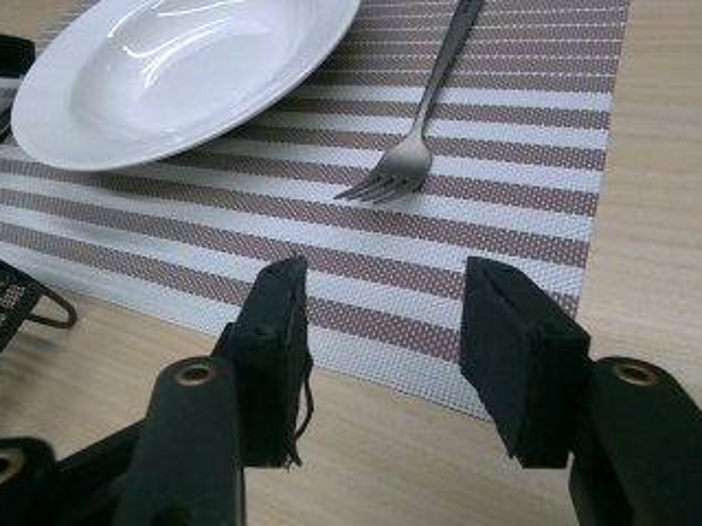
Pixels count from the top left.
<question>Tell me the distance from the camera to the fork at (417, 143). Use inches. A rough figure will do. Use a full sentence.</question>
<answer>The camera is separated from the fork at (417, 143) by 8 inches.</answer>
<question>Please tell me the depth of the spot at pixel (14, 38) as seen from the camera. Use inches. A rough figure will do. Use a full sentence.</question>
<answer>The spot at pixel (14, 38) lies at roughly 12 inches from the camera.</answer>
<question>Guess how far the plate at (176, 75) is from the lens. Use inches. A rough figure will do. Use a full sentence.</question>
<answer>From where the picture was taken, the plate at (176, 75) is about 12 inches away.</answer>
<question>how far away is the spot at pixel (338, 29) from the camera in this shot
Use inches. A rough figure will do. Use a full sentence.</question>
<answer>Looking through the camera, the spot at pixel (338, 29) is about 9 inches away.</answer>
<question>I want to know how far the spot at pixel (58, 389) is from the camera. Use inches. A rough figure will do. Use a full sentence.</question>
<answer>The distance from the camera to the spot at pixel (58, 389) is 8 inches.</answer>
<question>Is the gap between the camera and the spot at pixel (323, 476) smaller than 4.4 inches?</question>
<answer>No.</answer>
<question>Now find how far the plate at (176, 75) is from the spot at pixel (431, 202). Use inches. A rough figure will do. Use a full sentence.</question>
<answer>From the spot at pixel (431, 202) to the plate at (176, 75) it is 8 inches.</answer>
